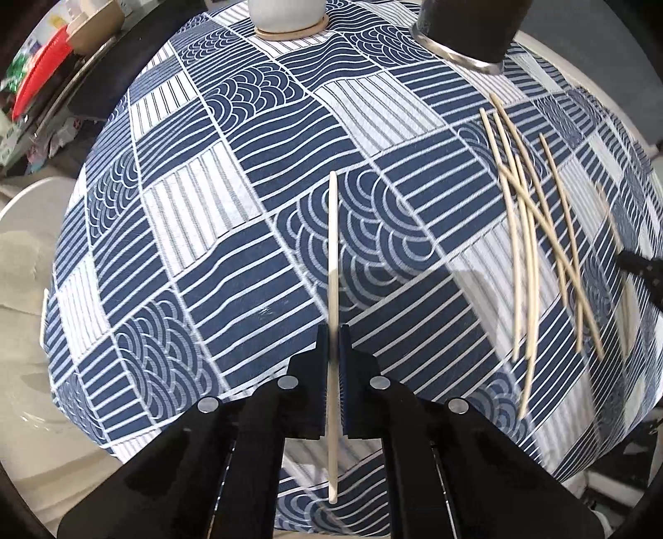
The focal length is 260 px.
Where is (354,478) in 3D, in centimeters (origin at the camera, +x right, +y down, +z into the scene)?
(1.4, 12.1, 11.2)

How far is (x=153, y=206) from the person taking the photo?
145mm

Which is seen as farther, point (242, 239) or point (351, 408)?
point (242, 239)

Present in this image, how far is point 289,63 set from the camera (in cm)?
16.7

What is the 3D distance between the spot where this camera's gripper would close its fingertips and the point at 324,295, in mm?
22

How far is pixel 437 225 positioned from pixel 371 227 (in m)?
0.040

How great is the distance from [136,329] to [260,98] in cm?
18.9

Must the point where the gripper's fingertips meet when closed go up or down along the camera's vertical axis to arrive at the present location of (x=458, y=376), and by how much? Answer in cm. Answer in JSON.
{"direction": "down", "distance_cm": 2.5}

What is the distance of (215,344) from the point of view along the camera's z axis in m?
0.129

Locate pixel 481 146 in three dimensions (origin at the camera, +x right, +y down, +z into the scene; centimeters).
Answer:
(11.2, -9.2, 14.9)

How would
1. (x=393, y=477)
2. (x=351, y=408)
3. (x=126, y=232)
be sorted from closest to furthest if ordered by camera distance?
(x=393, y=477)
(x=351, y=408)
(x=126, y=232)

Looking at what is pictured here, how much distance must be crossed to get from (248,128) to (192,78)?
12.0 cm

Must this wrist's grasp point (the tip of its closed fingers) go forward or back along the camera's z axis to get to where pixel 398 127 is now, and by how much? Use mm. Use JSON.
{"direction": "forward", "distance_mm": 21}

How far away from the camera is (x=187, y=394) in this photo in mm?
124

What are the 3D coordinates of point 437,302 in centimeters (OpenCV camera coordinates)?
(5.9, 1.7, 13.1)

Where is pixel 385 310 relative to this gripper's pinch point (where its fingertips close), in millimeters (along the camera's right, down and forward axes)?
(29, -14, 0)

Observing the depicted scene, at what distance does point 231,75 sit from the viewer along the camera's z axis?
0.167 metres

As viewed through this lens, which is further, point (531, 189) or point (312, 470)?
point (531, 189)

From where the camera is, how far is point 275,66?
16.7 cm

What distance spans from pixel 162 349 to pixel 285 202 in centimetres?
11.9

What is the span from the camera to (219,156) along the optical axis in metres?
0.150

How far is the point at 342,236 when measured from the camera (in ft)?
0.452

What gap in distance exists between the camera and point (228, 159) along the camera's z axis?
149 mm

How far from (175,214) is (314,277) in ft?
0.337

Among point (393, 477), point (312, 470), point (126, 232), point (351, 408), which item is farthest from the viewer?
point (126, 232)

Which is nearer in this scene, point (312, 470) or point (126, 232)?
point (312, 470)

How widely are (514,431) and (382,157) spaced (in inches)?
8.08
